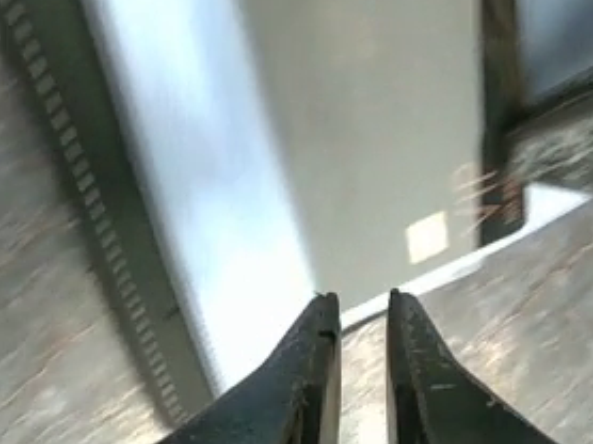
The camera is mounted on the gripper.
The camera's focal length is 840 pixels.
Query: The spot at (x=564, y=248) and the spot at (x=173, y=159): which is further from the camera?
A. the spot at (x=564, y=248) B. the spot at (x=173, y=159)
Result: A
Query: What's the depth of the spot at (x=579, y=272) in this frame?
A. 5 inches B. 35 inches C. 18 inches D. 9 inches
Result: D
Query: Next, the distance between the spot at (x=564, y=248) and the spot at (x=436, y=308).
A. 3 inches B. 2 inches C. 5 inches
Result: B
Query: what is distance of the spot at (x=30, y=26) to the camera
A. 21 inches B. 5 inches C. 10 inches D. 3 inches
Result: B
